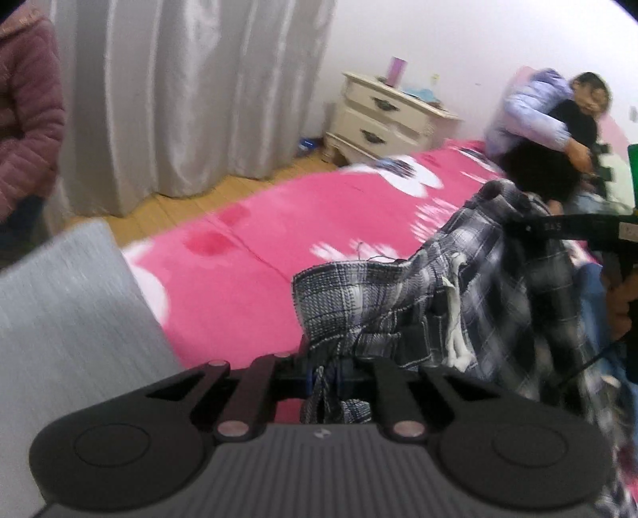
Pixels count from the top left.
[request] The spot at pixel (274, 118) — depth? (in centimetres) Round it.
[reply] roughly 114 cm
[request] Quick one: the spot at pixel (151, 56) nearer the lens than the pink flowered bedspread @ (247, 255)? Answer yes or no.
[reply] no
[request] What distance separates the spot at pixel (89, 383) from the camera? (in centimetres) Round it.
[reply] roughly 13 cm
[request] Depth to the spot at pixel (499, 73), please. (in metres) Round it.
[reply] roughly 1.05 m
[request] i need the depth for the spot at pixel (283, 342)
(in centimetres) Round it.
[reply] roughly 26 cm
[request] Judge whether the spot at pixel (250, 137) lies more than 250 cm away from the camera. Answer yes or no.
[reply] no
